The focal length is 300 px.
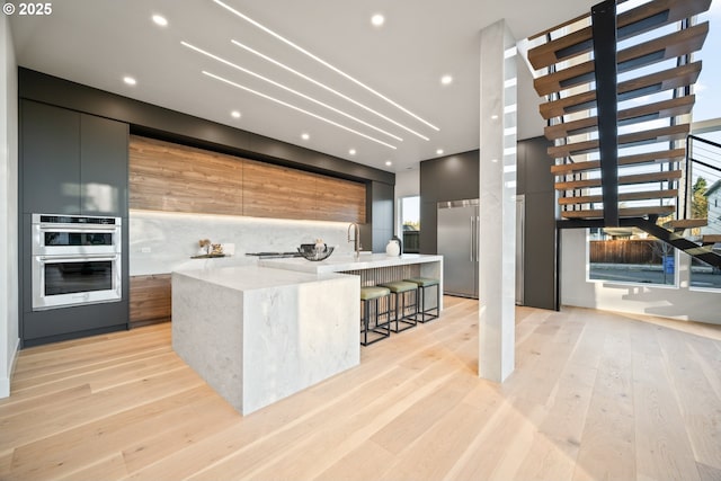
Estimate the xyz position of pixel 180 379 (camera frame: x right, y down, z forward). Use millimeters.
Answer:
(-1436, 1107, 2393)

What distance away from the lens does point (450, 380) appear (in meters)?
2.39

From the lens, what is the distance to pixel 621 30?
8.15ft

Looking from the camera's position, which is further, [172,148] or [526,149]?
[526,149]

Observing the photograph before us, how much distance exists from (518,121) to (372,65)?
2.57 m

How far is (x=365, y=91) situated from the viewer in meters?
3.52

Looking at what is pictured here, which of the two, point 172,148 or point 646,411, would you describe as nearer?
point 646,411

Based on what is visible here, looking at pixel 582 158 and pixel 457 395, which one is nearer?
pixel 457 395

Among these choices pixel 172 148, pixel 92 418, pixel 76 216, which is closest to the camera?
pixel 92 418

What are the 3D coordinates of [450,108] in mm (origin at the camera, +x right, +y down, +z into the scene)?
(1184, -1743, 3959)

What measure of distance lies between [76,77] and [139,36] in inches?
51.2

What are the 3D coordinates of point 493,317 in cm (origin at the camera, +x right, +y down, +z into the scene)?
(107, 62, 241)

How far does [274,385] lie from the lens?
6.69 ft

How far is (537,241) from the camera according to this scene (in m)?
4.95

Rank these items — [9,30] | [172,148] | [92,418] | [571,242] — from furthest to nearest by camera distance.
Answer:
1. [571,242]
2. [172,148]
3. [9,30]
4. [92,418]

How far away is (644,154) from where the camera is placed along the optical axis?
3170mm

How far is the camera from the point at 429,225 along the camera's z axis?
633cm

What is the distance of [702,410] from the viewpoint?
6.40ft

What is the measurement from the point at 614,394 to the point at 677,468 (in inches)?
29.3

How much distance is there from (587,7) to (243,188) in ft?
14.9

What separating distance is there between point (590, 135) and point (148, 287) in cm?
705

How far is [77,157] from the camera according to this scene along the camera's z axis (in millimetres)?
3295

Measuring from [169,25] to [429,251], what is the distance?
5.29m
